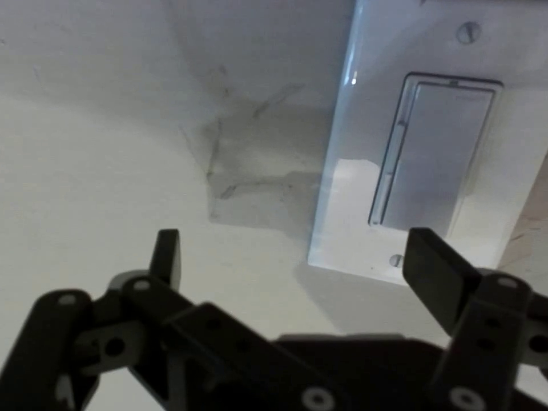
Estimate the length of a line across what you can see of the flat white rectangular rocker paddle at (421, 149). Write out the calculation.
True span ≈ 3.2 cm
Endpoints: (388, 141), (471, 163)
Span in pixels = √((471 - 388)² + (163 - 141)²) = 86 px
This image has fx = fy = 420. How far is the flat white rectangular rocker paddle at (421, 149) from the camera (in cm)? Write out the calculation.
Depth = focal length · true span / span in pixels = 420 · 3.2 / 86 = 15.6 cm
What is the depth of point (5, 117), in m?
0.223
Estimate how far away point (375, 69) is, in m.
0.160
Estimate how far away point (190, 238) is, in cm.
22.3
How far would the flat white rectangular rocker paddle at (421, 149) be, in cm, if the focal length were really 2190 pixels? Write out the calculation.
Depth = focal length · true span / span in pixels = 2190 · 3.2 / 86 = 81.5 cm
